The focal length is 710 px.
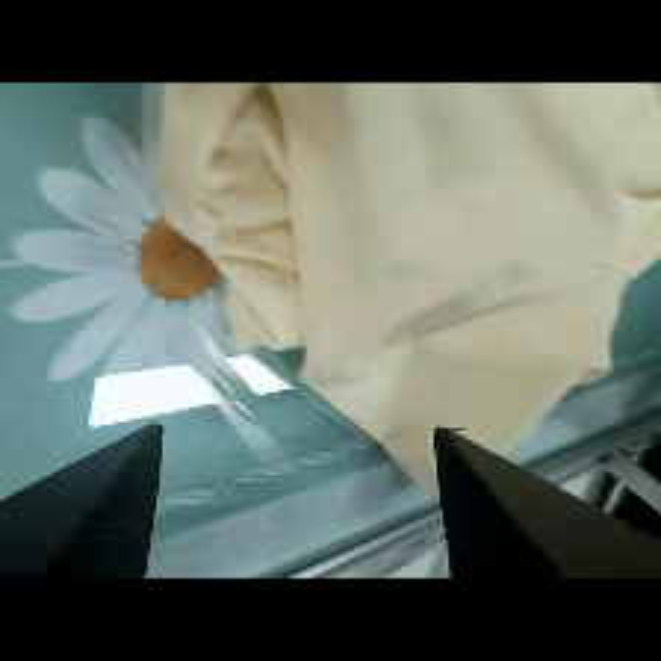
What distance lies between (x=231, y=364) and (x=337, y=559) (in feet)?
0.51

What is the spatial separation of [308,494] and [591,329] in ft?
0.53

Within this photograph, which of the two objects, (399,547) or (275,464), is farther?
(399,547)

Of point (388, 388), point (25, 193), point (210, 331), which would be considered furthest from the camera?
point (388, 388)

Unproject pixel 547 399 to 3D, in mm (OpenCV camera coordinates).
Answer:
(119, 29, 352)

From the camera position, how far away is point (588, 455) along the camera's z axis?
0.55m

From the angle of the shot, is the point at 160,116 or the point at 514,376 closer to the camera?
the point at 160,116

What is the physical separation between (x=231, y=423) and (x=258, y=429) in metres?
0.02

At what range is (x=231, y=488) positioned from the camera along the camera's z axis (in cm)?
31.8

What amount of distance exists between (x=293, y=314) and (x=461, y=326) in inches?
3.63

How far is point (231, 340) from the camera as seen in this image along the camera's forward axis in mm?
285

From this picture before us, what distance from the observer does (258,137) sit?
0.835ft

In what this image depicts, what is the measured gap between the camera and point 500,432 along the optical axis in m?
0.35

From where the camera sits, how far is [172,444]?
0.29m

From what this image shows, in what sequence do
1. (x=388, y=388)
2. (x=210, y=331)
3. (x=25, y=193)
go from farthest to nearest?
(x=388, y=388) → (x=210, y=331) → (x=25, y=193)

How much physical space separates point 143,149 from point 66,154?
2.5 centimetres

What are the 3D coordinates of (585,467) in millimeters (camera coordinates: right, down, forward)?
(215, 98, 549)

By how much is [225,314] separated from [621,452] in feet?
1.39

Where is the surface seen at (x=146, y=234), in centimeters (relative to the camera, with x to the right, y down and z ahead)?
(-5.6, -3.7, 24.3)

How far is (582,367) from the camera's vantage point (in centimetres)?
35.2

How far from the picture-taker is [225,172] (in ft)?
0.83

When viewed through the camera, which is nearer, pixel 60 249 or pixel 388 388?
pixel 60 249

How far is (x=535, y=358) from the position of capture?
0.35m
